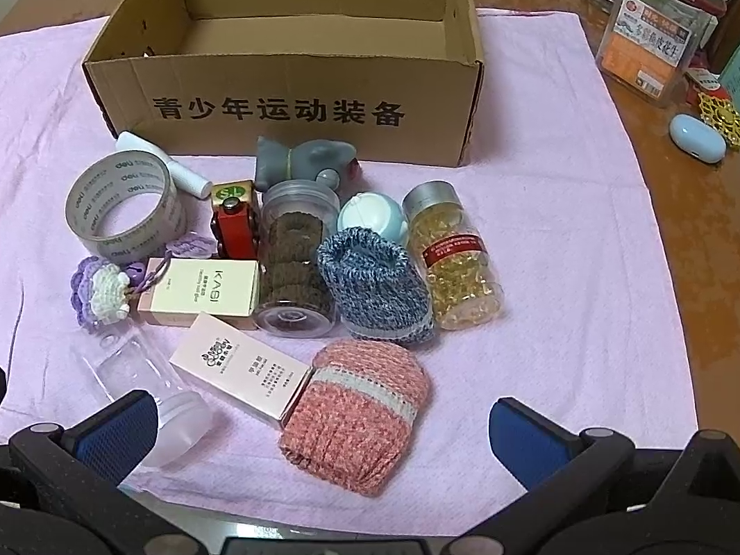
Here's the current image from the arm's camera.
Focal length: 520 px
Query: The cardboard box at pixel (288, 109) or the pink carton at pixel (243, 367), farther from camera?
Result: cardboard box
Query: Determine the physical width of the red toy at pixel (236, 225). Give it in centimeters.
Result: 3
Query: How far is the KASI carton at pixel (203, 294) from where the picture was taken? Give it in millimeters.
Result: 330
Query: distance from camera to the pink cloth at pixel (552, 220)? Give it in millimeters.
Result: 368
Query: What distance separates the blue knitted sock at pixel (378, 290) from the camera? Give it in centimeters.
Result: 28
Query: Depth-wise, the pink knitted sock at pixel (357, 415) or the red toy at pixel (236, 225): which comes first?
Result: pink knitted sock
